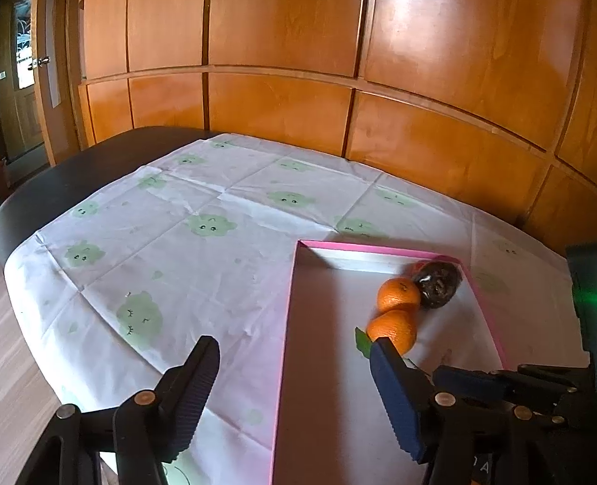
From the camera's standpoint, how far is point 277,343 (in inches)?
8.71

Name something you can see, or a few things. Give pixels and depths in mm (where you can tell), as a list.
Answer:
- dark counter (62, 186): 419 mm
- white cloth (202, 237): 324 mm
- wooden door (22, 92)

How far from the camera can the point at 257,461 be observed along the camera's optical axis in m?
0.144

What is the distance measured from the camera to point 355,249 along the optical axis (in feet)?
0.933

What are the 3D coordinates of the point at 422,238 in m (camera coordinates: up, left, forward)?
(0.006, -0.163, 0.354)

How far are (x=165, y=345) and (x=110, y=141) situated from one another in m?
0.664

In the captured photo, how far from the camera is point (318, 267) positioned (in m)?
0.292

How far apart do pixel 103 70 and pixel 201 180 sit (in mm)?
846

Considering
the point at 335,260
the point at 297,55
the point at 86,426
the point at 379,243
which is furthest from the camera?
the point at 297,55

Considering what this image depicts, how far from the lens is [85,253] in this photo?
28.1 cm

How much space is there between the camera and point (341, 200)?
16.07 inches

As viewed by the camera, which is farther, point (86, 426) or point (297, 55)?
point (297, 55)

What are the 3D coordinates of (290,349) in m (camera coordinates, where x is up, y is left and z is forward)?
(-0.084, 0.006, 0.214)

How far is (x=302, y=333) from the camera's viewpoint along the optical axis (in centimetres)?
22.8

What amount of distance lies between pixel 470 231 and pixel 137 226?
0.480 m

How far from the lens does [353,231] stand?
1.143ft

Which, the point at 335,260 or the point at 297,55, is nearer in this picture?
the point at 335,260

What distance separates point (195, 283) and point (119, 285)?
8.4 cm
